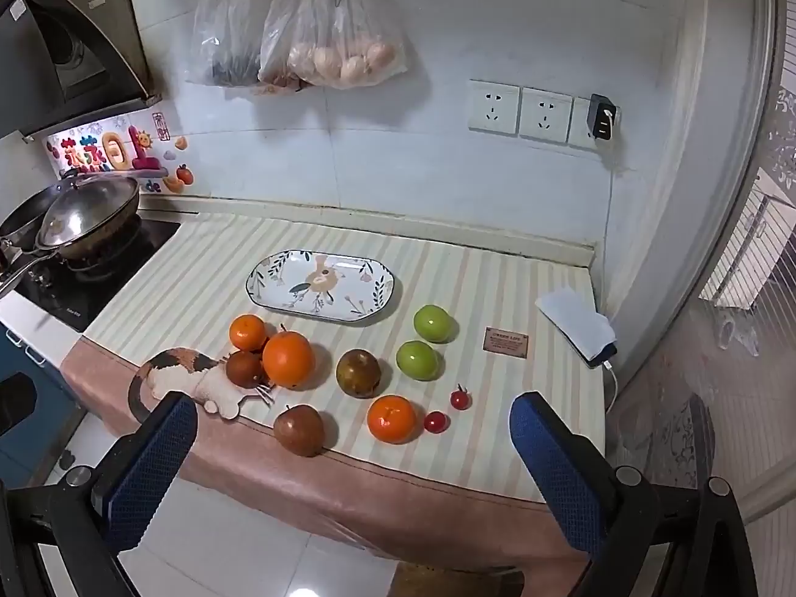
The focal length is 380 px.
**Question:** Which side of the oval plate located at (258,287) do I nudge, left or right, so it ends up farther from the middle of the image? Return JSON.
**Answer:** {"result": "right"}

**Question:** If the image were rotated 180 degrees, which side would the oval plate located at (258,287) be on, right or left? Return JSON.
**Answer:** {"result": "right"}

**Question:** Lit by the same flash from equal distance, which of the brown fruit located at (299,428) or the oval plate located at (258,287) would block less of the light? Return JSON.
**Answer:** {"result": "the brown fruit"}

